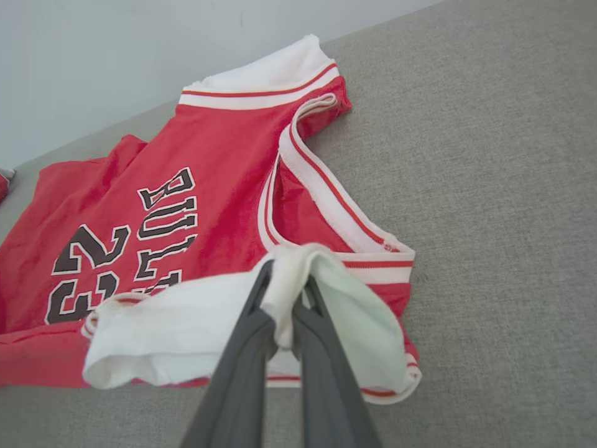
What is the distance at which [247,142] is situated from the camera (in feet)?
0.807

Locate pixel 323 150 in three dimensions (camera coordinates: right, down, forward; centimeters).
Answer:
(1.9, -5.6, 23.6)

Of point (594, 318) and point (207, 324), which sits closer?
point (207, 324)

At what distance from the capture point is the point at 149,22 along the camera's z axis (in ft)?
1.635

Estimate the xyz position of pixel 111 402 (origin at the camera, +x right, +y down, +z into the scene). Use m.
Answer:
(-0.124, 0.118, 0.195)

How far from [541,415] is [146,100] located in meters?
0.735

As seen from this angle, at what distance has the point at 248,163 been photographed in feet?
0.747

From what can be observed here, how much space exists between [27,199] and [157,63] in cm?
33.2

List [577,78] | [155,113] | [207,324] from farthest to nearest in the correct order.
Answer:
[155,113] → [577,78] → [207,324]

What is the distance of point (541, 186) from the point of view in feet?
0.569

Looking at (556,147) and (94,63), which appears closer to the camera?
(556,147)

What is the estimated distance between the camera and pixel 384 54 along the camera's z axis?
28.7 centimetres

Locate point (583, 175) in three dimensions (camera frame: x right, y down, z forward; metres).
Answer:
(0.158, -0.027, 0.170)

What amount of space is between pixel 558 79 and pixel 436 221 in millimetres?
142

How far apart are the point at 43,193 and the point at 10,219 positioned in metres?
0.114

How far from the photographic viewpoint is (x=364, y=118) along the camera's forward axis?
243 millimetres

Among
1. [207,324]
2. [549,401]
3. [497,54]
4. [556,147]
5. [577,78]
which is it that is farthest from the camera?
[497,54]

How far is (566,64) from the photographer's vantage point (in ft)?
0.703

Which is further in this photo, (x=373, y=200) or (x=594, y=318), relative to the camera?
(x=373, y=200)

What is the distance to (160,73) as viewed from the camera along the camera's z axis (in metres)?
0.577

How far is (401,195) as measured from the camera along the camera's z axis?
197mm

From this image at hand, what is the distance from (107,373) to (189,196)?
0.491 ft

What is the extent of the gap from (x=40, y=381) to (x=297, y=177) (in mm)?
238
